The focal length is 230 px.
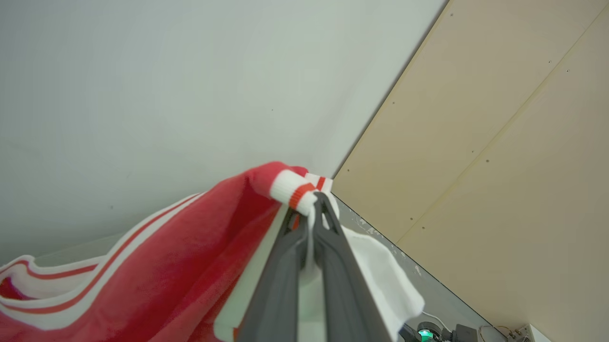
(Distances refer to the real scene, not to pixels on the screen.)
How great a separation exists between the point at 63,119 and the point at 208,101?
0.252 meters

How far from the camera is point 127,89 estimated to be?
0.400 meters

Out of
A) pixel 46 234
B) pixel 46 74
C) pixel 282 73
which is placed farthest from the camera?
pixel 282 73

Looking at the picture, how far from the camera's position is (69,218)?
44.9cm

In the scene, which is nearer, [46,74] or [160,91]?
[46,74]

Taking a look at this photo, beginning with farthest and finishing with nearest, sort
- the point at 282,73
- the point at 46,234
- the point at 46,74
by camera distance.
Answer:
the point at 282,73 > the point at 46,234 > the point at 46,74

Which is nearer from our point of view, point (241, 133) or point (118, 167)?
point (118, 167)

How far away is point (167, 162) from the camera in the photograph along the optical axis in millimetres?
545

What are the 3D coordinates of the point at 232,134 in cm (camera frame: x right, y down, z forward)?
(-19.4, -8.2, 64.1)

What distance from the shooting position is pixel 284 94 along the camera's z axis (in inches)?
27.16

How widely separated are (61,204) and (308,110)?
2.212 feet

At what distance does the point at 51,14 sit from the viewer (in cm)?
28.2

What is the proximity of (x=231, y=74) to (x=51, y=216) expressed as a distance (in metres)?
0.455

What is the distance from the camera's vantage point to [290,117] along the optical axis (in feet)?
2.543

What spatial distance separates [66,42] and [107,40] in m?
0.050

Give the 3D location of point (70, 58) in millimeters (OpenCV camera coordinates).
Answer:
(-340, -156, 322)

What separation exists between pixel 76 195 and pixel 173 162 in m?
0.189

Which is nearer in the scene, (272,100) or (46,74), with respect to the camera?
(46,74)

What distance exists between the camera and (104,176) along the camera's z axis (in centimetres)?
45.6

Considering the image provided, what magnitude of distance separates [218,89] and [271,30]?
0.185m

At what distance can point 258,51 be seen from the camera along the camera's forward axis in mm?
546

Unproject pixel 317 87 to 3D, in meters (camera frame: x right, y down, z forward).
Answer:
(0.047, -0.258, 0.784)

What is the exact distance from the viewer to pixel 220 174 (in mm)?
697
